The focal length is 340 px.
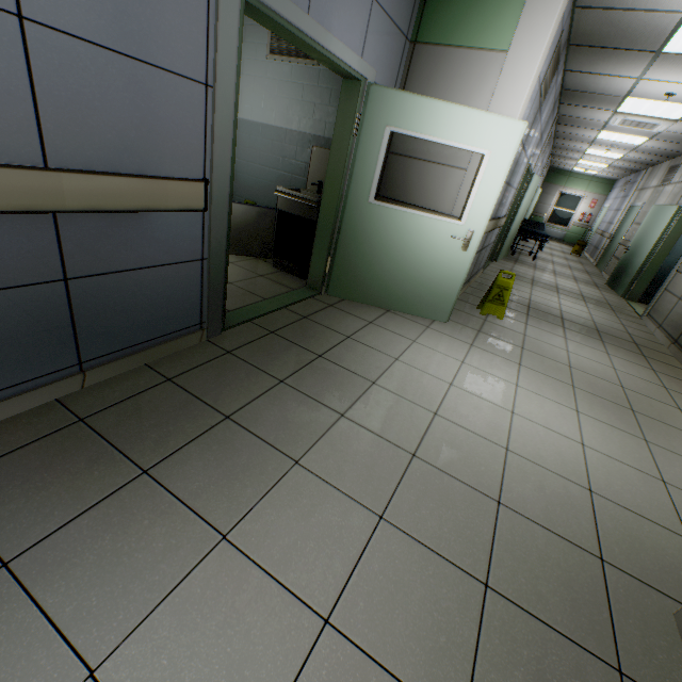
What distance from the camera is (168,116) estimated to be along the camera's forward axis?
1761mm

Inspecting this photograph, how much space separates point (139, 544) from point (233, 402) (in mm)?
894

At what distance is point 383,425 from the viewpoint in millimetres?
2201

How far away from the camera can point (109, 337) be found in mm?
1964

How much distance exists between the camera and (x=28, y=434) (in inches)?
63.2

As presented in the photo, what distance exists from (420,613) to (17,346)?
2.10 meters

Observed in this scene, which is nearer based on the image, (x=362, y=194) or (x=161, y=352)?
(x=161, y=352)

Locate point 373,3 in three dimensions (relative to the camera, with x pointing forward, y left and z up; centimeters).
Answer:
(277, -26, 274)

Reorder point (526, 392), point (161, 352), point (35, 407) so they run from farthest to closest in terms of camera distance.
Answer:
point (526, 392) > point (161, 352) > point (35, 407)

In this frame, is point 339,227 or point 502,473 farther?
point 339,227

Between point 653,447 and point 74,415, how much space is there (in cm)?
396

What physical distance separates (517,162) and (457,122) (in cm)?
241

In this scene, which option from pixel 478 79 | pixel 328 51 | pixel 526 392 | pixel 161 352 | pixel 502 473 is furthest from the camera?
pixel 478 79

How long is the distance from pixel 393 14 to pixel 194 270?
296 cm

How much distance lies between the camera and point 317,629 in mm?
1188

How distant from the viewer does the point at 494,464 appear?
2111mm

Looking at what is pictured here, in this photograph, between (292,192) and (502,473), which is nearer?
(502,473)

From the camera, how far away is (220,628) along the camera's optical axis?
3.72 feet

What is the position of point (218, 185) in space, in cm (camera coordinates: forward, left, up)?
(217, 78, 98)

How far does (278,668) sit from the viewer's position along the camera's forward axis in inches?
42.4

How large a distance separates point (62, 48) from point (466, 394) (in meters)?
2.98

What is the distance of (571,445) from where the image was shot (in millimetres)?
2449

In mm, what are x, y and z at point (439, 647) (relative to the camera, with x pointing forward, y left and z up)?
(1218, -352, -1094)
